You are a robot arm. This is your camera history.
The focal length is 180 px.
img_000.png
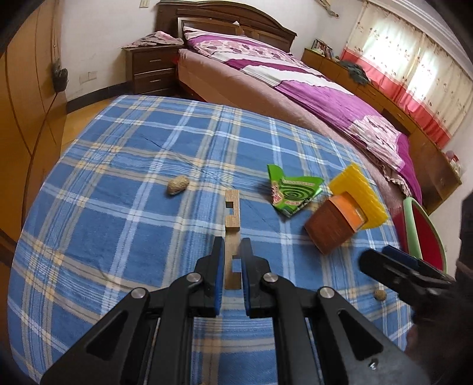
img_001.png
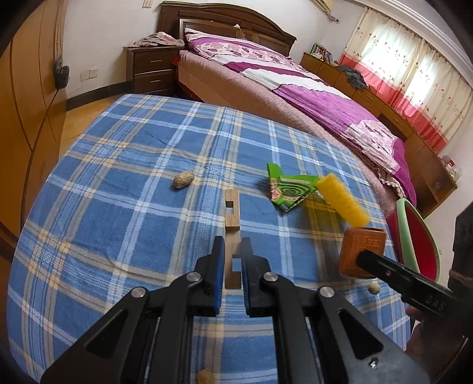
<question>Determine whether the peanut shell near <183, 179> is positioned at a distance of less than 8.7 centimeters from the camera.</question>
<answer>no</answer>
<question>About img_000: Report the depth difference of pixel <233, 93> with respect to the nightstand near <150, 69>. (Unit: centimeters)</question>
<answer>approximately -18.1 centimeters</answer>
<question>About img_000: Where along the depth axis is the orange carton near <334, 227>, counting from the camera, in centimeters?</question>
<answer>approximately 15.5 centimeters</answer>
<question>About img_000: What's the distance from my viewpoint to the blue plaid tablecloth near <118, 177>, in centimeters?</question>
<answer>approximately 17.2 centimeters</answer>
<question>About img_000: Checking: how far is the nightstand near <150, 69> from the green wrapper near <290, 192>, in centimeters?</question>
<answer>approximately 157.0 centimeters</answer>
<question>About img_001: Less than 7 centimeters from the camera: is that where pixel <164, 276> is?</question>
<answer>no</answer>
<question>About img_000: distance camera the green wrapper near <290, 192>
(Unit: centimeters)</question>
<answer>approximately 20.9 centimeters</answer>
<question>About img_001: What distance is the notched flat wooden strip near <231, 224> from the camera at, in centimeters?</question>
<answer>approximately 12.8 centimeters</answer>
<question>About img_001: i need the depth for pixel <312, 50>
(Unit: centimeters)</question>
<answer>approximately 237.1 centimeters</answer>
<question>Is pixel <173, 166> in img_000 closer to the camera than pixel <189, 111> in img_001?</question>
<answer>yes</answer>
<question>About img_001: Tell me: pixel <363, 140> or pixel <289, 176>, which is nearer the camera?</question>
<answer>pixel <289, 176></answer>
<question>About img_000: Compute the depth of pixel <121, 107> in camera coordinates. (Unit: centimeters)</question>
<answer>approximately 25.4 centimeters</answer>
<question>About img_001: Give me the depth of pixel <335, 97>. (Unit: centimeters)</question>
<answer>approximately 119.7 centimeters</answer>
